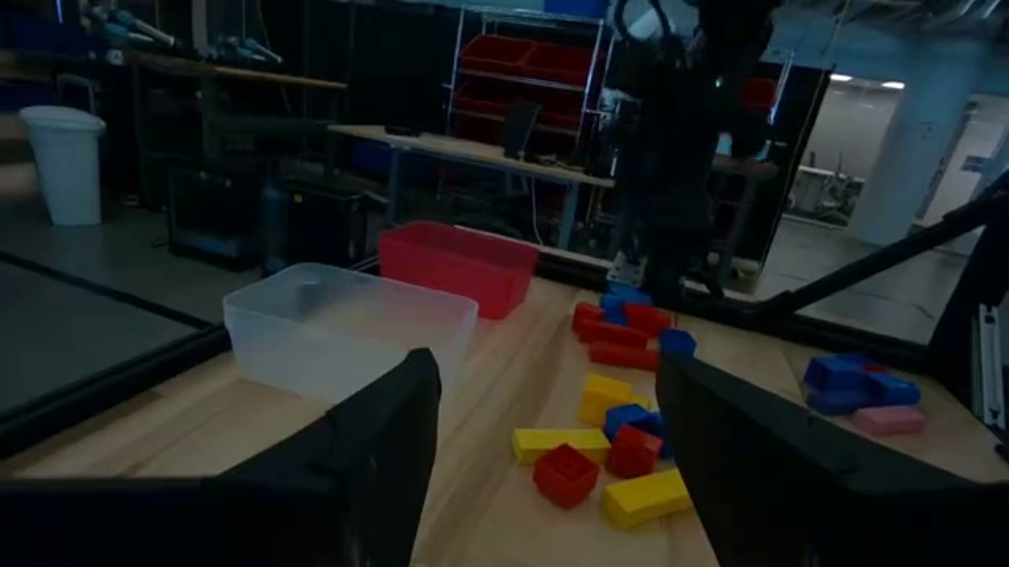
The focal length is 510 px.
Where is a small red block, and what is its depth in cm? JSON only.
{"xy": [596, 331], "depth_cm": 58.6}
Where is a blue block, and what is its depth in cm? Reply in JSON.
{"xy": [681, 340], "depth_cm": 58.1}
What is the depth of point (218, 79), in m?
3.096
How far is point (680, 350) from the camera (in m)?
0.571
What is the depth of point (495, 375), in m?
0.483
